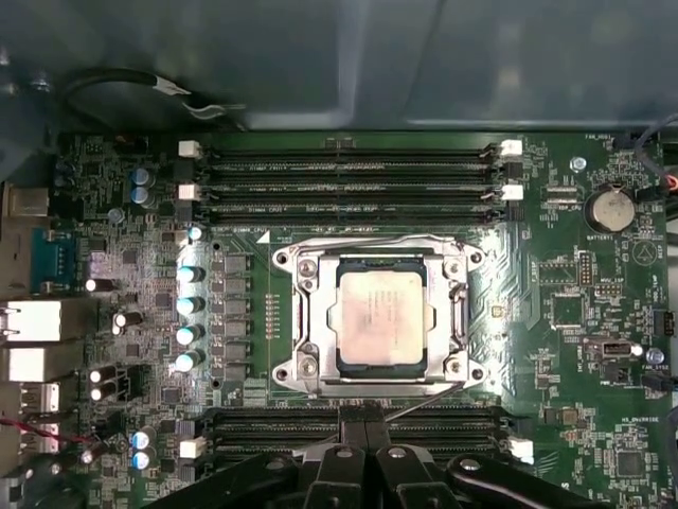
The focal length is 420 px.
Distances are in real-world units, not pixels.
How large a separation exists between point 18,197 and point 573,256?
25.6 cm

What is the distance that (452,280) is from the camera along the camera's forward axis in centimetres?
19.9

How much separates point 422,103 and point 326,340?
11.4cm

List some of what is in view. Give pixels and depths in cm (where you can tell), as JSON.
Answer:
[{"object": "thin lever wire", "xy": [425, 402]}, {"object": "cpu cover", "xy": [458, 319], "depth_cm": 19.7}]

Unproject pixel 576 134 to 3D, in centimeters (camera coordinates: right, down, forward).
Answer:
(12.0, -6.2, 20.8)

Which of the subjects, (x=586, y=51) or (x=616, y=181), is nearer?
(x=586, y=51)

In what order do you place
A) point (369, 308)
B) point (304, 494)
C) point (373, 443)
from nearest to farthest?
point (304, 494) → point (373, 443) → point (369, 308)

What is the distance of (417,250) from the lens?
201mm

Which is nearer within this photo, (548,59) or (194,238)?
(548,59)

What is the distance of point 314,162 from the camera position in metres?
0.205

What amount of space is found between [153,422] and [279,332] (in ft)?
0.245

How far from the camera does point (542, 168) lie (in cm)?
20.7

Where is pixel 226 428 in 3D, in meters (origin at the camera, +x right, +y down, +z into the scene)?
(-0.052, 0.080, 0.197)

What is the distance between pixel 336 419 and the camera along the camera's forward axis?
197 millimetres

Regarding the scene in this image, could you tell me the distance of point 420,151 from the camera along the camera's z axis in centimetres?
20.4

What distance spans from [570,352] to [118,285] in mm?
223

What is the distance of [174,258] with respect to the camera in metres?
0.204

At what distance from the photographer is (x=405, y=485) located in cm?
9.3
